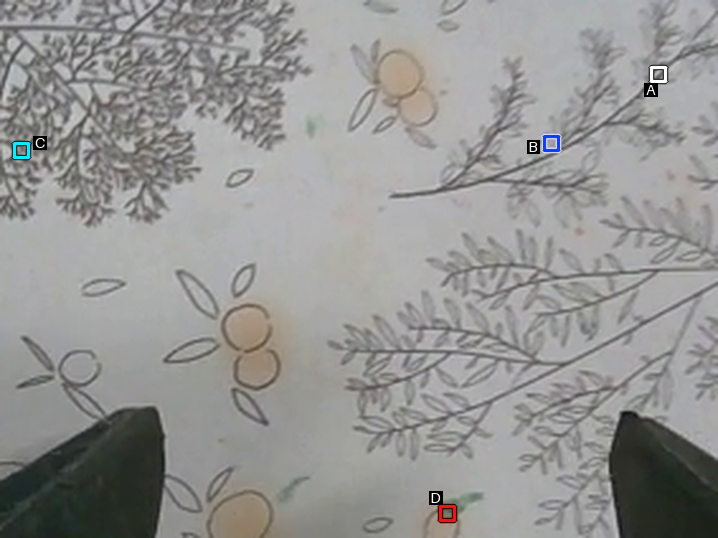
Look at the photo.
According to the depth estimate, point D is 20.4 centimetres from the camera.
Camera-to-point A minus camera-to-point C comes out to 5.6 centimetres.
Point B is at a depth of 22.0 centimetres.
